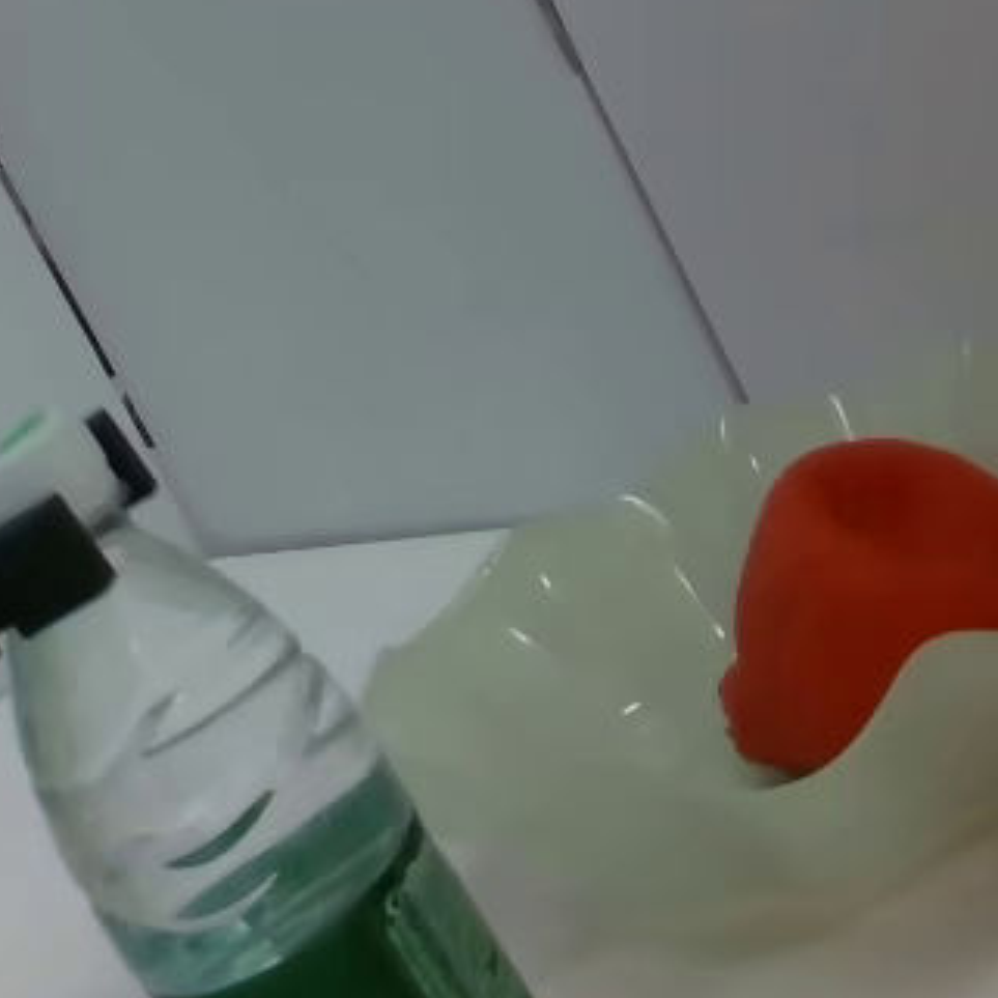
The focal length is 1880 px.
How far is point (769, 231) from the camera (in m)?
0.585
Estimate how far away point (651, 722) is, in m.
0.504
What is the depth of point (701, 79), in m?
0.575
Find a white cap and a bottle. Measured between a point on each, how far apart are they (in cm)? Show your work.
White cap: at (45, 455), depth ≈ 34.4 cm
Bottle: at (237, 828), depth ≈ 32.8 cm
Offset in the image plane ≈ 7.3 cm
Depth offset = 34.4 - 32.8 = 1.6 cm
Total distance = √(offset in the image plane² + depth offset²) = √(7.3² + 1.6²) = 7.5 cm
